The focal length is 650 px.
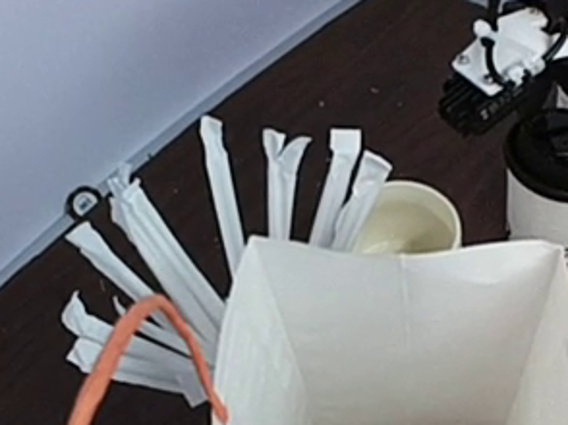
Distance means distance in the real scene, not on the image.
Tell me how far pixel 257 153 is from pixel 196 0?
0.598ft

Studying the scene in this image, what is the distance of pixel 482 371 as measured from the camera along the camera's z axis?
29.9cm

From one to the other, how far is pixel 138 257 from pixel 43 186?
0.136m

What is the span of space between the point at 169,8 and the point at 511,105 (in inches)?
16.13

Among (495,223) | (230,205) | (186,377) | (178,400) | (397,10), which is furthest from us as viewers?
(397,10)

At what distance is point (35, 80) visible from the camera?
1.885 feet

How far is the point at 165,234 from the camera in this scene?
350mm

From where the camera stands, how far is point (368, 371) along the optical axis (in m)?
0.320

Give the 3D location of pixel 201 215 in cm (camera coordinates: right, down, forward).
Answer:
(-7.7, 0.2, 61.1)

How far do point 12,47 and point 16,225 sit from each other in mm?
183

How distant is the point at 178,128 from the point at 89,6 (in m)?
0.182

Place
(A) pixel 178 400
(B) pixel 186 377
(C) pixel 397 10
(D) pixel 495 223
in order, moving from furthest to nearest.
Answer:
(C) pixel 397 10, (D) pixel 495 223, (A) pixel 178 400, (B) pixel 186 377

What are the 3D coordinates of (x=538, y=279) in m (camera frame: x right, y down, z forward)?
(0.096, 0.023, 0.233)

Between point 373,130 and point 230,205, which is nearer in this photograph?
point 230,205

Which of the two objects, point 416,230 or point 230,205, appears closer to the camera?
point 230,205

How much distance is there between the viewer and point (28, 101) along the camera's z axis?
22.80 inches

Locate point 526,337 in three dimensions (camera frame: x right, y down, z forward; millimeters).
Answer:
(105, 52, 263)

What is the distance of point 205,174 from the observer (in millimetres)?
646

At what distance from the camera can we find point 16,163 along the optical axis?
0.598 meters

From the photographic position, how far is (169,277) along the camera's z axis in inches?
13.67

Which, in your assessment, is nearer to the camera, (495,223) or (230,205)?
(230,205)

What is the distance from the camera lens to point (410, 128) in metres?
0.646

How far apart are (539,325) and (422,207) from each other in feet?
0.797
